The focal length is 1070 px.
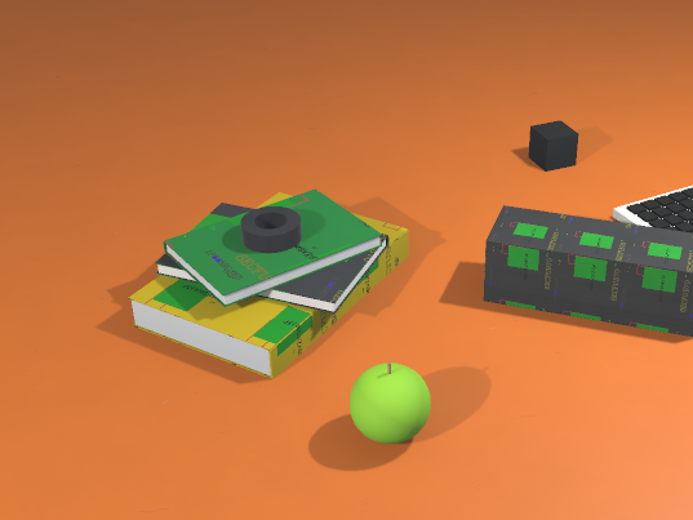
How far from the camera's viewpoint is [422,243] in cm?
112.5

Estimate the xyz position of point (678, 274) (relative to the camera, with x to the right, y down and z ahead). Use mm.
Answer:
(296, 13, 938)

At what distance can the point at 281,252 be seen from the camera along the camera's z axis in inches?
39.70

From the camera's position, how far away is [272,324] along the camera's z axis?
953 mm

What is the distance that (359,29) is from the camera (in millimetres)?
1691

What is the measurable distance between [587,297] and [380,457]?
0.885 ft

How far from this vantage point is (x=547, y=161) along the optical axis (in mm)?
1249

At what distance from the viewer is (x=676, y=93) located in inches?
56.69

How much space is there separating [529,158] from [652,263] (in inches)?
14.43

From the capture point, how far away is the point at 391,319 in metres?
1.008

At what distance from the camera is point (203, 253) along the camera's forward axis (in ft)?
3.318

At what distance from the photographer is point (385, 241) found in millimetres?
1056

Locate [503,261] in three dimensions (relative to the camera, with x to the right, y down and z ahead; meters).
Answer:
(0.148, 0.001, 0.996)

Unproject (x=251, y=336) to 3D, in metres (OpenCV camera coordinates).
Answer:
(-0.083, 0.067, 0.939)
